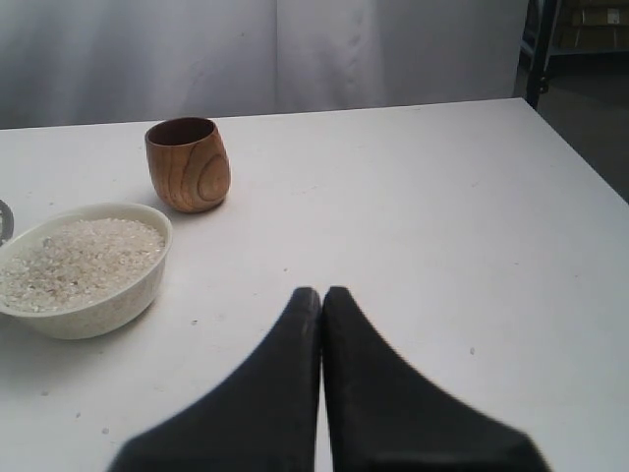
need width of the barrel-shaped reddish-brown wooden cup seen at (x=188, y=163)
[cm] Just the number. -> 7.4
